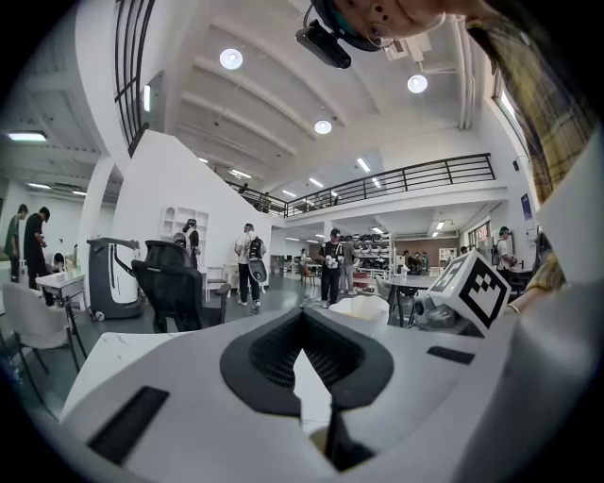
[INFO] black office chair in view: yes
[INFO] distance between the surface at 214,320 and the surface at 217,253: 7.7 feet
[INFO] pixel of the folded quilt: folded quilt not visible
